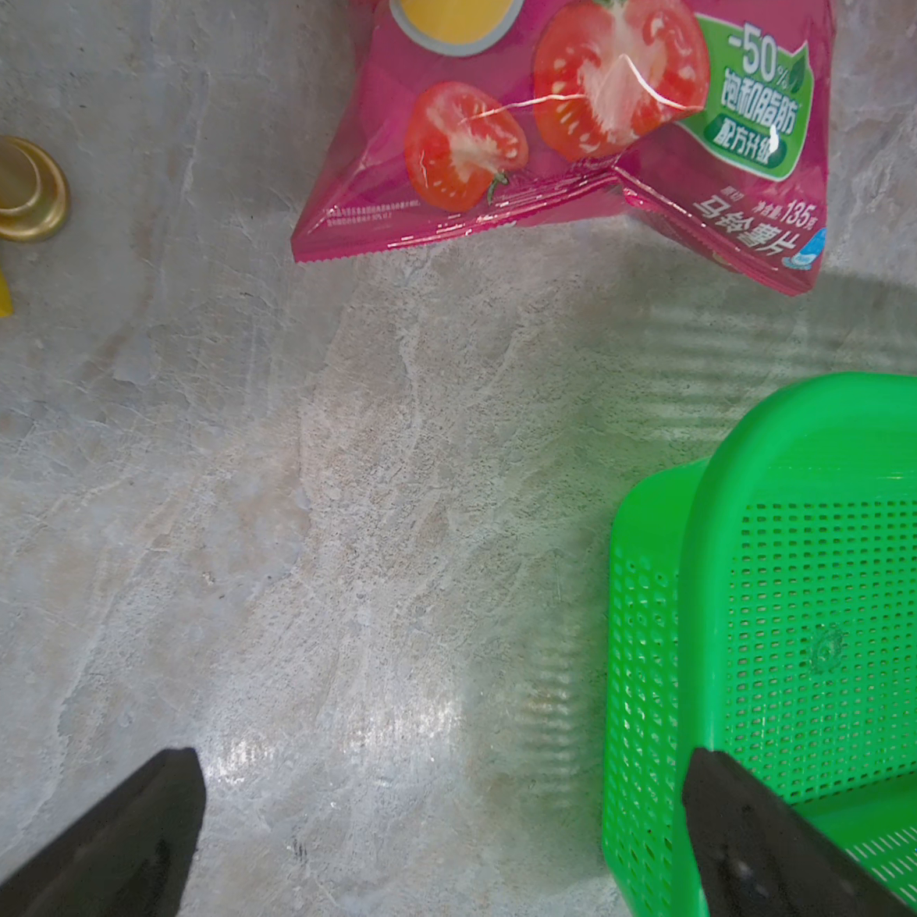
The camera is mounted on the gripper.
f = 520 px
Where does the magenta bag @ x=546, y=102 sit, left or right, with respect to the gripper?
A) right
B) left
A

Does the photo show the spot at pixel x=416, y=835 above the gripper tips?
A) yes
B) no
B

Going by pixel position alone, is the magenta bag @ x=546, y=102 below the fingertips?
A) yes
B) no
B

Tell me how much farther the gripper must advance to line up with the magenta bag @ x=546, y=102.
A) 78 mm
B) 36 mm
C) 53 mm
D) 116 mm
D

